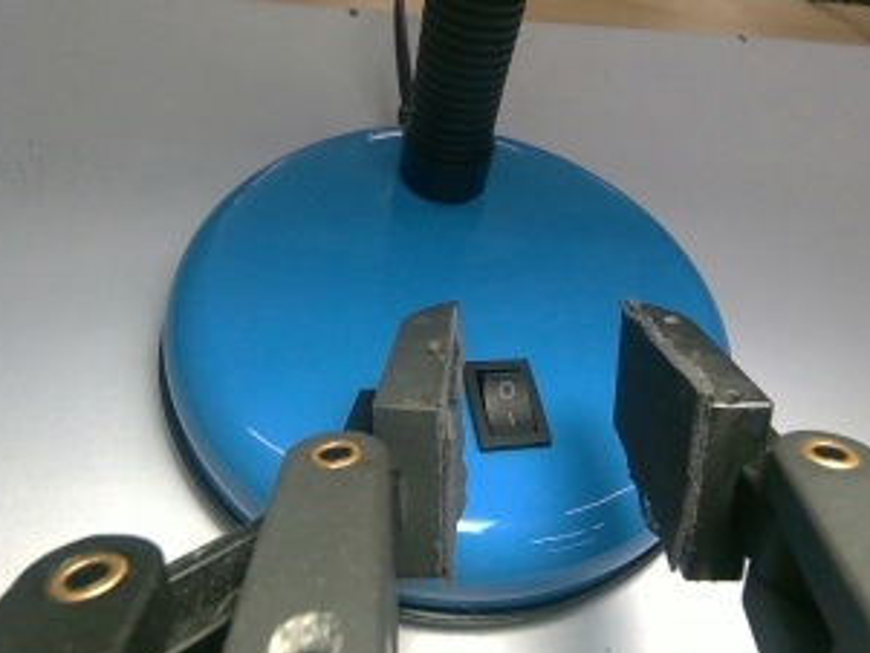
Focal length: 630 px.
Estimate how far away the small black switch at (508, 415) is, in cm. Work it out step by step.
True size ≈ 1.9 cm
Endpoints: (497, 362), (516, 447)
Apparent size = √((516 - 497)² + (447 - 362)²) = 87 px
Depth = focal length × true size / apparent size = 630 × 1.9 / 87 = 13.8 cm
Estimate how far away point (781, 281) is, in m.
0.21
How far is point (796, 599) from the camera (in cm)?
6.6
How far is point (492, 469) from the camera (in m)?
0.12
